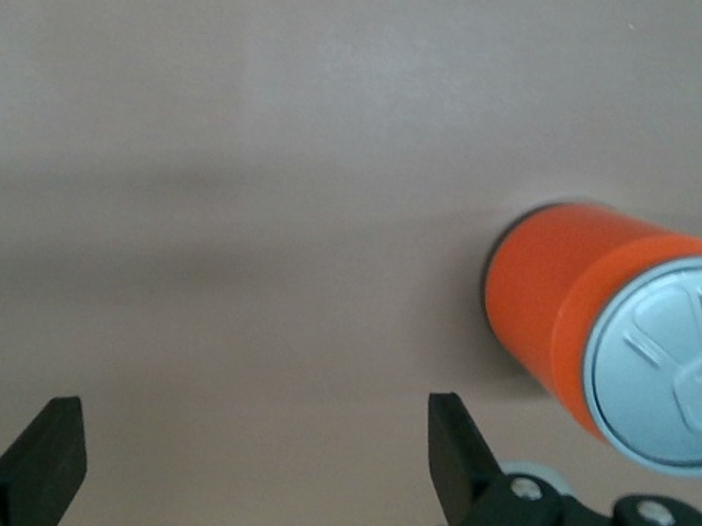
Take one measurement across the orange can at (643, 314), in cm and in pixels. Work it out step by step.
Actual size ≈ 16.6 cm
Edge pixels: (604, 439), (671, 230)
Size in pixels = √((671 − 604)² + (439 − 230)²) = 219 px
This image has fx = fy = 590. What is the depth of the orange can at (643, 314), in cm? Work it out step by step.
Depth = focal length × actual size / size in pixels = 590 × 16.6 / 219 = 44.7 cm
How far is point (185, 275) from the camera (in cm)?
61.6
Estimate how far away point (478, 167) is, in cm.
60.0
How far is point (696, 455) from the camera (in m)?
0.428
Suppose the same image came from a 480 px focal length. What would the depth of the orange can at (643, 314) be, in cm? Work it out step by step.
Depth = focal length × actual size / size in pixels = 480 × 16.6 / 219 = 36.4 cm
